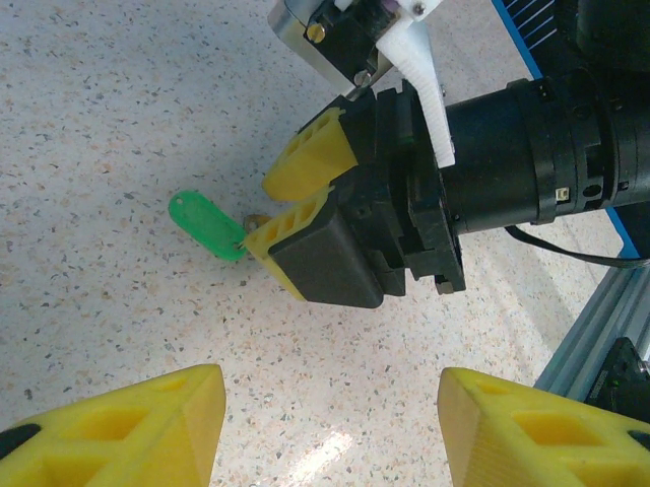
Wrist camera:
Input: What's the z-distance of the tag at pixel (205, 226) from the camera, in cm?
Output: About 21.1 centimeters
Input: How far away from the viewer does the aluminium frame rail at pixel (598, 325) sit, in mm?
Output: About 439 millimeters
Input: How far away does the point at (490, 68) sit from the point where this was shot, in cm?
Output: About 48.9 centimeters
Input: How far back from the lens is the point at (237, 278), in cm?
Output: About 21.9 centimeters
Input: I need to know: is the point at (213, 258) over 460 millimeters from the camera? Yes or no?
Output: No
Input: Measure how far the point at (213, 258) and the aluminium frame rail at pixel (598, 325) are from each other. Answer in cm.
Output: About 43.9 centimeters
